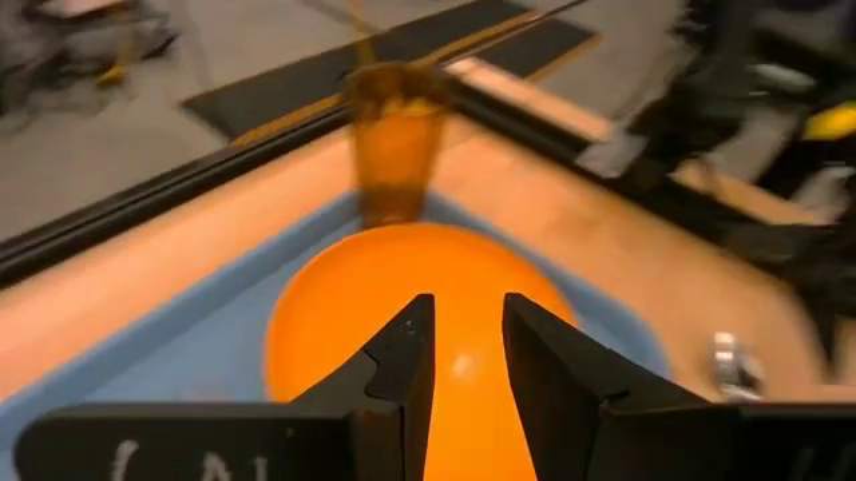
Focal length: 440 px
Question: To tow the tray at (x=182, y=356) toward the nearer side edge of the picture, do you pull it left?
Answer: yes

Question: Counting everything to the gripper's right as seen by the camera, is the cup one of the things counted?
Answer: no

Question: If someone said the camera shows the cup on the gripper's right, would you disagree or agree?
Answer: disagree

